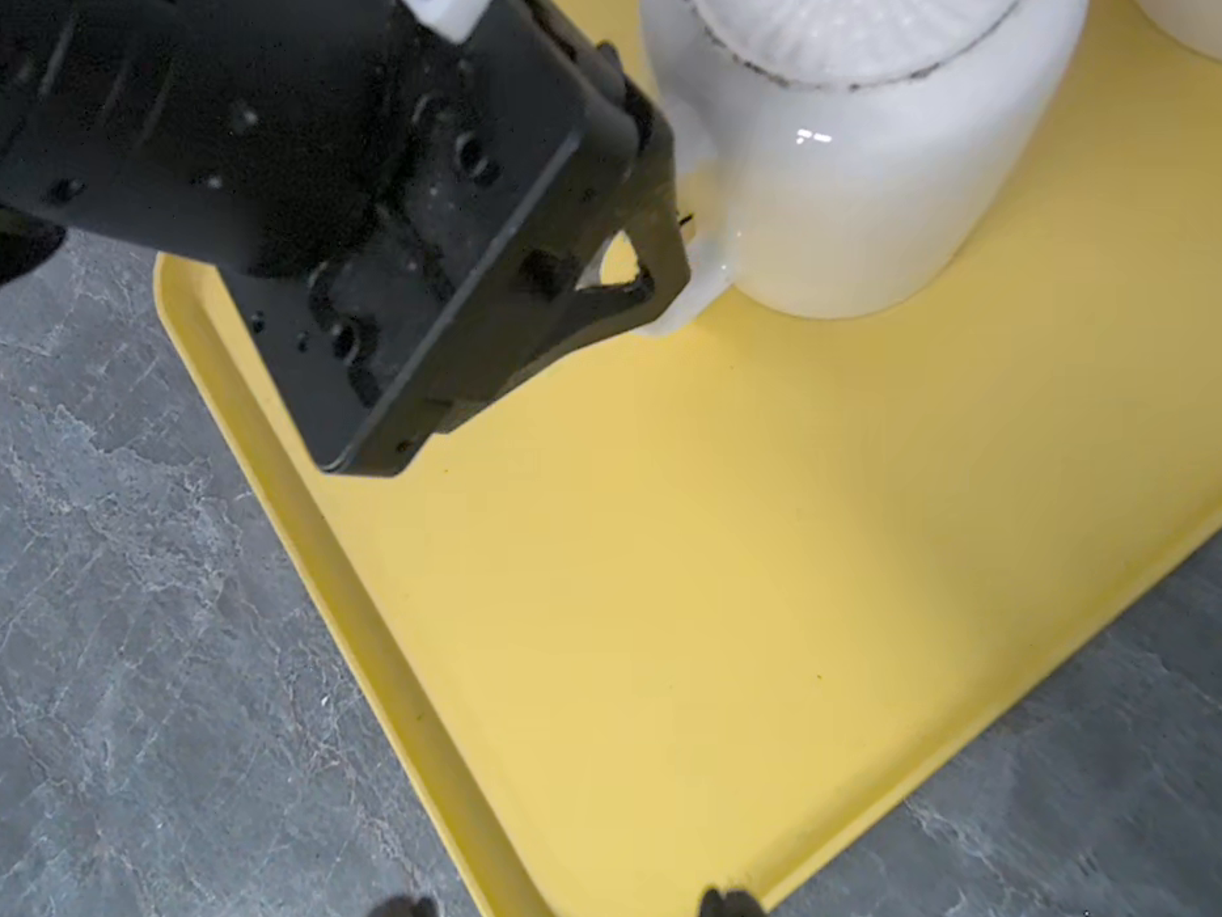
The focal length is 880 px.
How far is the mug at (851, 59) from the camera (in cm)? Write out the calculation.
Actual size ≈ 8.3 cm
Endpoints: (653, 65), (1072, 53)
Size in pixels = √((1072 - 653)² + (65 - 53)²) = 419 px
Distance from the camera = focal length × actual size / size in pixels = 880 × 8.3 / 419 = 17.4 cm
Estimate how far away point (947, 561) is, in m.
0.223
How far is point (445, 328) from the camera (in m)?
0.121
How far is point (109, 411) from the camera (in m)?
0.301
